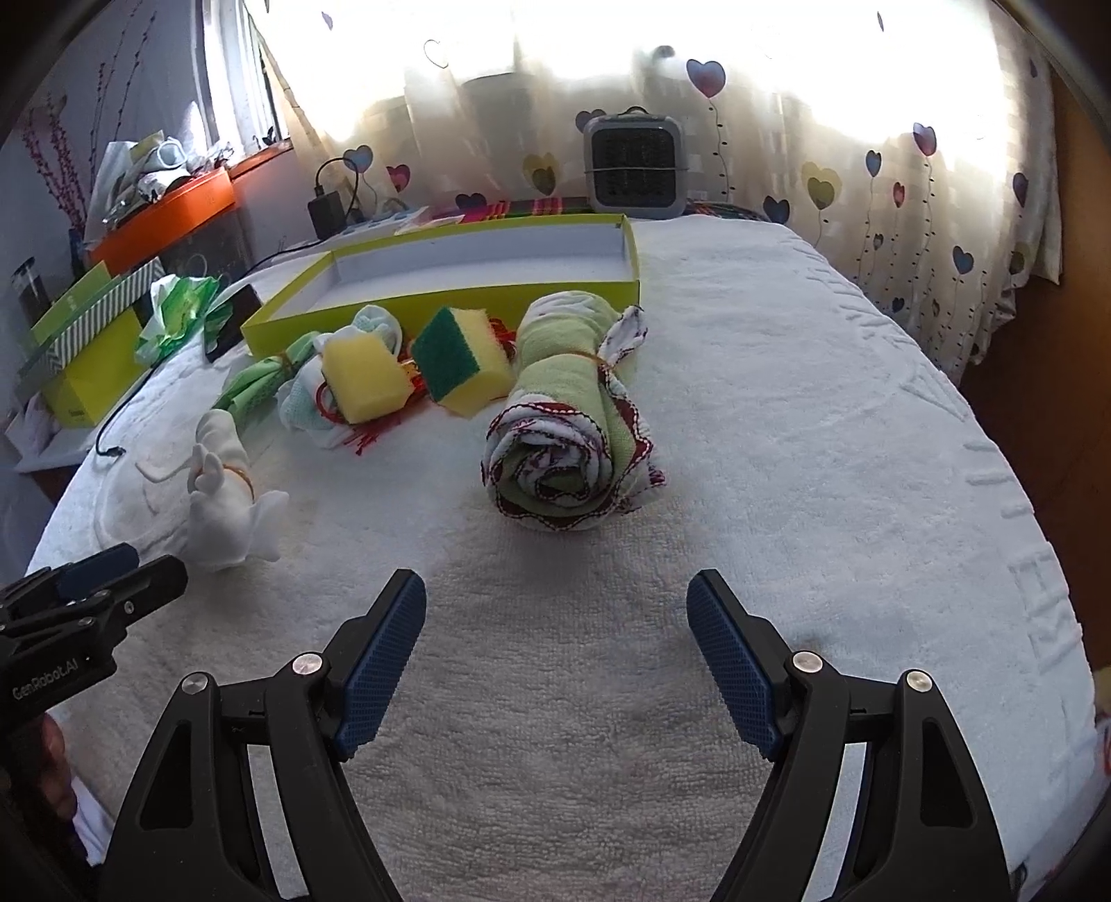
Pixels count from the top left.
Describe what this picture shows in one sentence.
A black gripper with blue pads faces rolled and tied cloths, two sponges and a shallow lime-green box, with a heart-patterned curtain behind them.
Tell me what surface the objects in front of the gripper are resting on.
They are resting on a white, towel-like cloth.
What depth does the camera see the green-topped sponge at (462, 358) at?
~168 mm
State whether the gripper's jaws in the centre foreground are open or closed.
Open
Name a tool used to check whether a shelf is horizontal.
A spirit level
